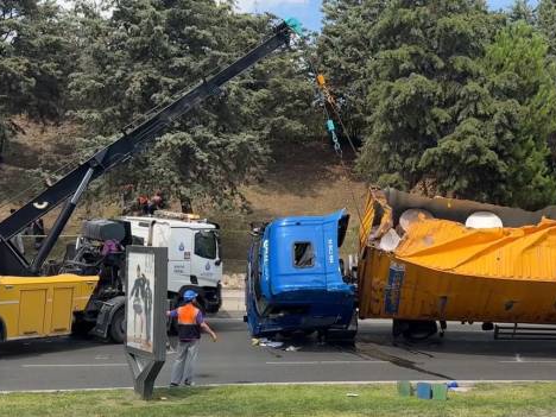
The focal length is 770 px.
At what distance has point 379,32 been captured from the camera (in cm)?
3201

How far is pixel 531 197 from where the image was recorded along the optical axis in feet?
98.7

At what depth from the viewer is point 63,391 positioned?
11.3 m

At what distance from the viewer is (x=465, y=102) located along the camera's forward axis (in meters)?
29.9

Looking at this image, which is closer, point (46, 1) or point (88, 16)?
point (88, 16)

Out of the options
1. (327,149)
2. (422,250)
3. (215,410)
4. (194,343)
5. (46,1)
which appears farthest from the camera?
(327,149)

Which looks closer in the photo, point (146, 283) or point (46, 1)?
point (146, 283)

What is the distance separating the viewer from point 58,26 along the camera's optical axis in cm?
3847

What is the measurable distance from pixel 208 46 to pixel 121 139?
1054 centimetres

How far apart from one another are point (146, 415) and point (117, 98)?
814 inches

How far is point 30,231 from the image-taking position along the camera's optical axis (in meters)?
18.9

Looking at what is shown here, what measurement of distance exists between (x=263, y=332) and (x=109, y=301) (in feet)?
11.0

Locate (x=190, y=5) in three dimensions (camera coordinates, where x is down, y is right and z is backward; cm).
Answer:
(-729, -313, -2753)

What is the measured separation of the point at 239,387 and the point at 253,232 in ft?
19.3

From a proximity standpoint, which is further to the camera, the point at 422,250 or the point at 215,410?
the point at 422,250

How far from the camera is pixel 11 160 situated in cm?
4036

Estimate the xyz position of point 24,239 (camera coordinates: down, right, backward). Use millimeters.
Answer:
(723, -5939, -17901)

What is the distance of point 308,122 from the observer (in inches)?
1767

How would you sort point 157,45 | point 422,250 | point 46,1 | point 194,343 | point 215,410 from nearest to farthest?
point 215,410 → point 194,343 → point 422,250 → point 157,45 → point 46,1

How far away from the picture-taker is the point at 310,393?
34.9 feet

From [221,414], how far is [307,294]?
5970mm

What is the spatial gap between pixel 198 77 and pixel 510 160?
41.1ft

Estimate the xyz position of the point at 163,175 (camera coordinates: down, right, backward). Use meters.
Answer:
(-1.13, -3.91, -26.14)
